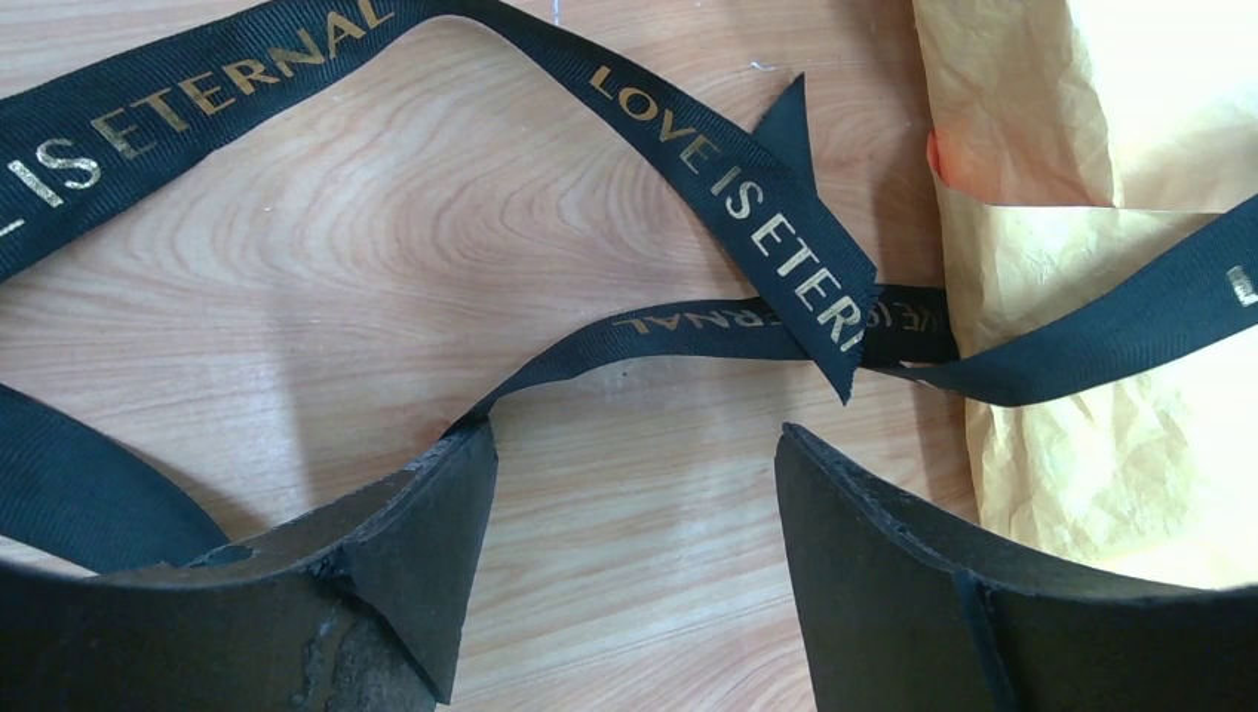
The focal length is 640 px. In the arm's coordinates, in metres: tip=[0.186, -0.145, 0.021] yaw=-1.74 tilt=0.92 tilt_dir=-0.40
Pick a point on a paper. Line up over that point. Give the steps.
Paper: at (1094, 92)
Going straight down, the gripper lands at: (618, 430)
Error right in the picture ≈ 0.075 m
Error up in the picture ≈ 0.070 m
Picture right, in the arm's axes = (cos(yaw), sin(yaw)) = (cos(-1.74), sin(-1.74)) = (-0.168, -0.986)
Picture up, in the arm's axes = (-sin(yaw), cos(yaw)) = (0.986, -0.168)
Move = error right × picture right + error up × picture up = 0.075 × (-0.168, -0.986) + 0.070 × (0.986, -0.168) = (0.056, -0.086) m
New position = tip + move = (0.186, -0.145) + (0.056, -0.086) = (0.242, -0.231) m
Distance to move = √(0.056² + (-0.086)²) = 0.103 m
Already lined up (within 0.02 m)? 0.103 ≥ 0.02, so no
